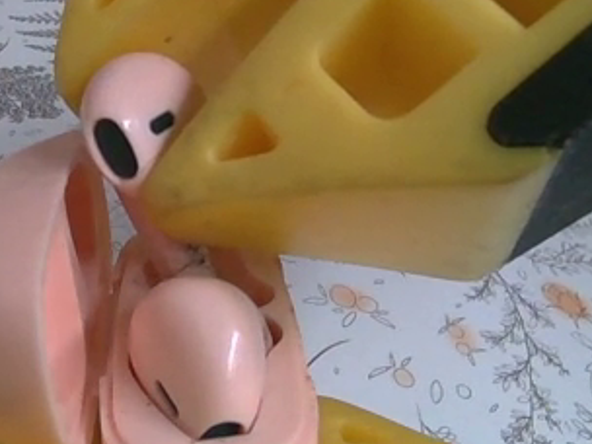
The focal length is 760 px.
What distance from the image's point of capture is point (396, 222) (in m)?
0.071

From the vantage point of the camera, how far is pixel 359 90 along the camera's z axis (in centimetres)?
7.4

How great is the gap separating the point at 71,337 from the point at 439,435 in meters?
0.224

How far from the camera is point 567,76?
0.058 metres

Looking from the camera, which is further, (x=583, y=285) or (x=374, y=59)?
(x=583, y=285)

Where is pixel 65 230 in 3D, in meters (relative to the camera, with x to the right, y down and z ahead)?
(-0.022, 0.001, 0.070)

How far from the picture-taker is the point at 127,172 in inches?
2.87

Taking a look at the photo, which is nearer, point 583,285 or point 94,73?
point 94,73

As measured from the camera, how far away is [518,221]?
0.070m

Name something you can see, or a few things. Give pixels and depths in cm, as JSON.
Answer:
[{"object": "lid", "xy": [2, 318], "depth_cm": 5.9}]

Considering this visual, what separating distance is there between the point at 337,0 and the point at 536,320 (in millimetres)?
295

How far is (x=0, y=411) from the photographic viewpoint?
0.061 m

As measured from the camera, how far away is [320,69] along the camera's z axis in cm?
6.7

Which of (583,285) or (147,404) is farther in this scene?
(583,285)

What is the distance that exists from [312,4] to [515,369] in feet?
0.874

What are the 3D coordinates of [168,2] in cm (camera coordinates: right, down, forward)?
(-1.3, -2.2, 7.5)

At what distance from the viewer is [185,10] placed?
0.078 m
